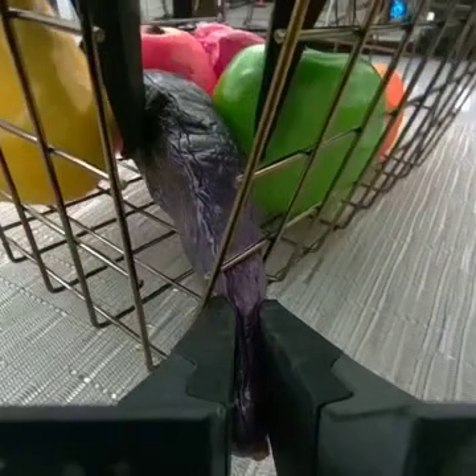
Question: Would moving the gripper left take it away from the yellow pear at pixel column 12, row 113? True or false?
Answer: False

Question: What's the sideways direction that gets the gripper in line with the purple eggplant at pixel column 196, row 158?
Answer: Left

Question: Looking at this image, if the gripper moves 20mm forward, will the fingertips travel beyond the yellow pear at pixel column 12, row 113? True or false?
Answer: False

